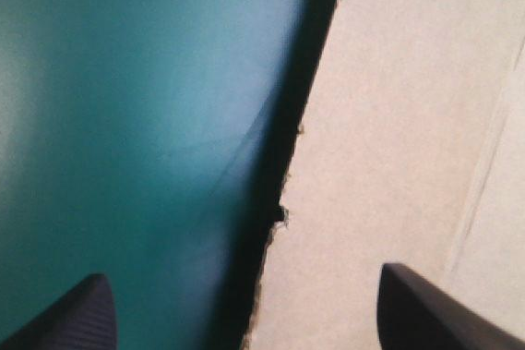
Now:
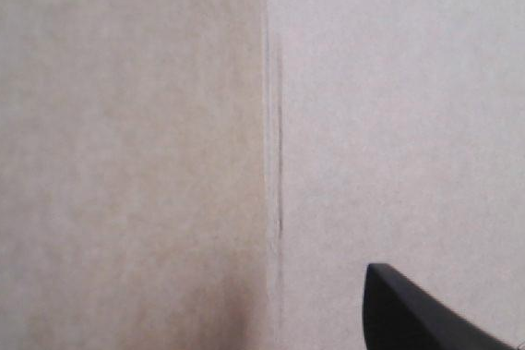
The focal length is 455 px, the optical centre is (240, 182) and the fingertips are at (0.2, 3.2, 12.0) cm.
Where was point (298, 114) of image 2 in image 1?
[505, 160]
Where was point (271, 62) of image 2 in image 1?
[497, 120]
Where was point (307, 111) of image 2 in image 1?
[511, 161]
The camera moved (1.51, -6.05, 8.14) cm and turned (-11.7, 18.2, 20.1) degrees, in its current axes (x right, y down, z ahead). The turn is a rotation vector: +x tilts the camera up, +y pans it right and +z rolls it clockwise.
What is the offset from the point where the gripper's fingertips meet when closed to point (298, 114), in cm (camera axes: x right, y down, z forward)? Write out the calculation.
In image 1: (505, 160)
Lens distortion: small
Without the rotation = (505, 160) rotated by (11.7, -18.2, -20.1) degrees = (310, 13)
Shift in y = 13 − 114 = -101 px
Pixels from centre = 13 − 182 = -169 px
Depth = (focal length × move down − pixels from centre × move ahead) ÷ shift = (455 × (-6.05) − (-169) × 8.14) ÷ (-101) = (-2752.75 − (-1375.66)) ÷ (-101) = -1377.09 ÷ (-101) = 13.6 cm
Right of the camera = (x − centre x) × depth ÷ focal length = (298 − 240) × 13.6 ÷ 455 = 1.7 cm
Down from the camera = (y − centre y) × depth ÷ focal length = (114 − 182) × 13.6 ÷ 455 = -2.0 cm
From the fingertips = (right, down, depth) − fingertips = (1.7, -2.0, 13.6) − (0.2, 3.2, 12.0) = (1.5, -5.2, 1.6) cm
Between the fingers? no
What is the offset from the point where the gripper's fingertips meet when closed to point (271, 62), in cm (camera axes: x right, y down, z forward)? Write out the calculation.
In image 1: (497, 120)
Lens distortion: small
Without the rotation = (497, 120) rotated by (11.7, -18.2, -20.1) degrees = (293, -24)
Shift in y = -24 − 62 = -86 px
Pixels from centre = -24 − 182 = -206 px
Depth = (focal length × move down − pixels from centre × move ahead) ÷ shift = (455 × (-6.05) − (-206) × 8.14) ÷ (-86) = (-2752.75 − (-1676.84)) ÷ (-86) = -1075.91 ÷ (-86) = 12.5 cm
Right of the camera = (x − centre x) × depth ÷ focal length = (271 − 240) × 12.5 ÷ 455 = 0.9 cm
Down from the camera = (y − centre y) × depth ÷ focal length = (62 − 182) × 12.5 ÷ 455 = -3.3 cm
From the fingertips = (right, down, depth) − fingertips = (0.9, -3.3, 12.5) − (0.2, 3.2, 12.0) = (0.7, -6.5, 0.5) cm
Between the fingers? no
